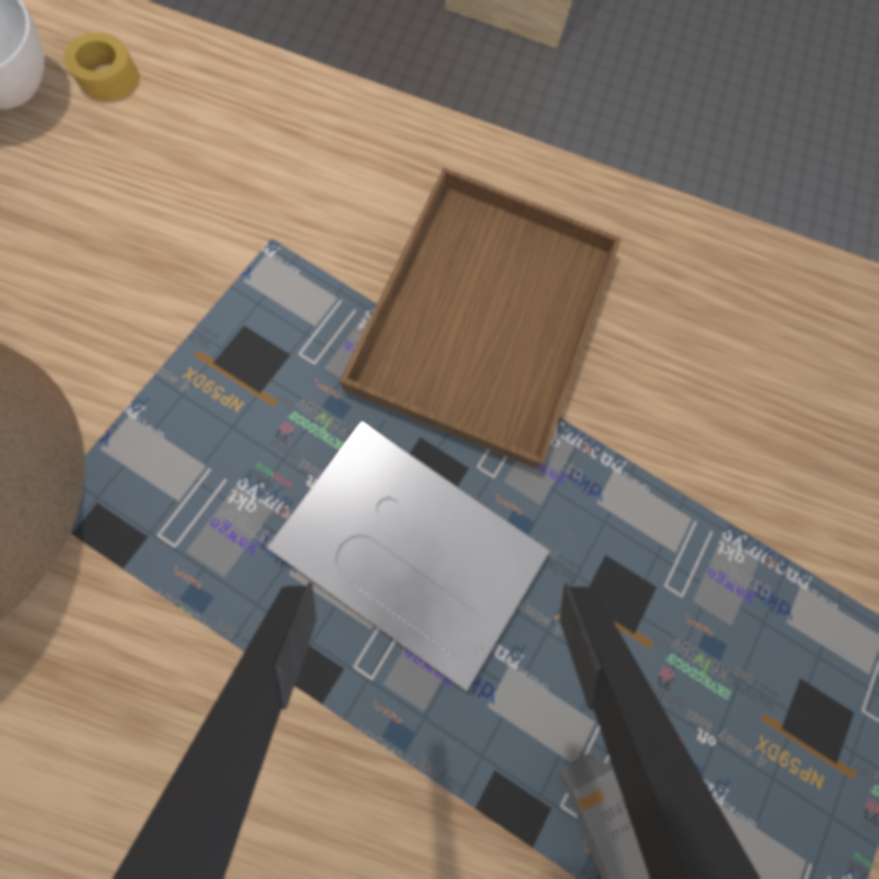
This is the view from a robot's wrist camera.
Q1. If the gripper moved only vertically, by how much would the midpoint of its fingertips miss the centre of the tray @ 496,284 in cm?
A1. Around 20.8cm.

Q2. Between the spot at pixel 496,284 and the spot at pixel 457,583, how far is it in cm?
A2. Around 24.0cm.

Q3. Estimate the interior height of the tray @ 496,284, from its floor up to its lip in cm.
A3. Around 1.6cm.

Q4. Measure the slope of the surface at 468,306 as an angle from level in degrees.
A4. Around 0 degrees.

